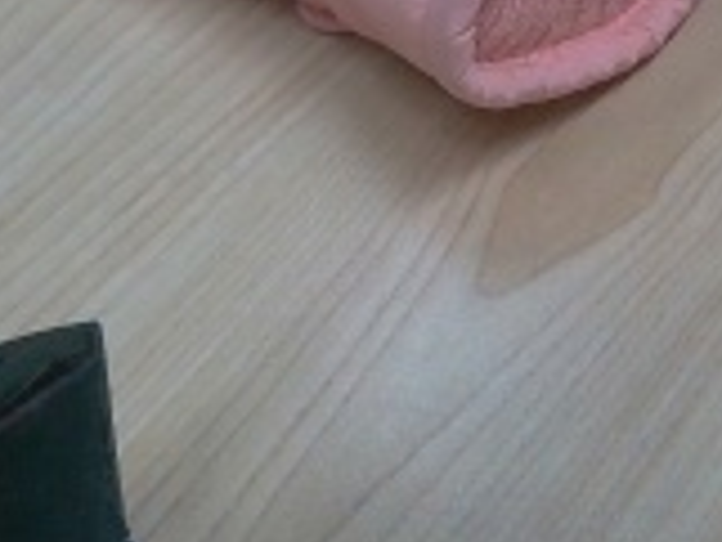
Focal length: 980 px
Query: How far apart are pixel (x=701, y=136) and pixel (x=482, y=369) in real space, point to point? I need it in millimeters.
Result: 61
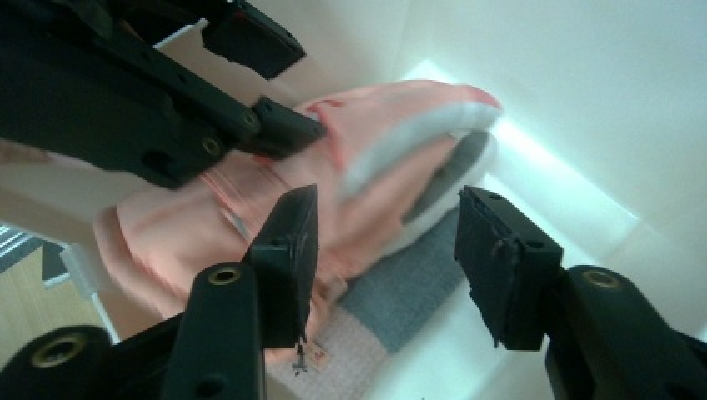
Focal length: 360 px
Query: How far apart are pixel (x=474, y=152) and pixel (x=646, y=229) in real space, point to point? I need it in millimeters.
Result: 140
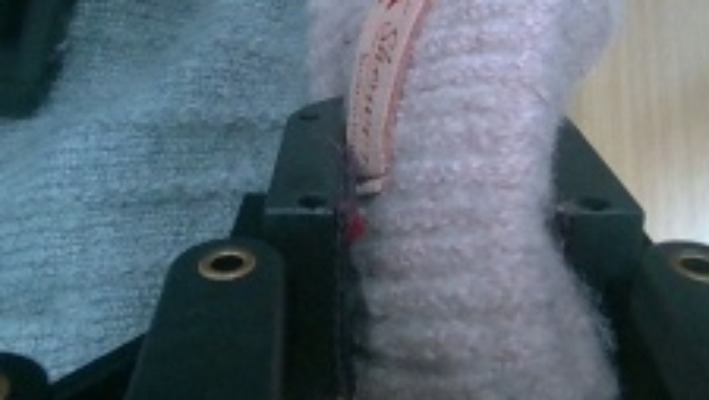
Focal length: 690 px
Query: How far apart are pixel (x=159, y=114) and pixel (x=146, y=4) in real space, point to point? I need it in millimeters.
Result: 35
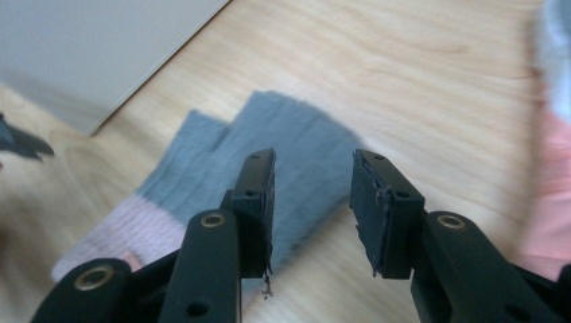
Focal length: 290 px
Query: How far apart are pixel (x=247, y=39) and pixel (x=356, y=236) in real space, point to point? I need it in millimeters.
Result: 179
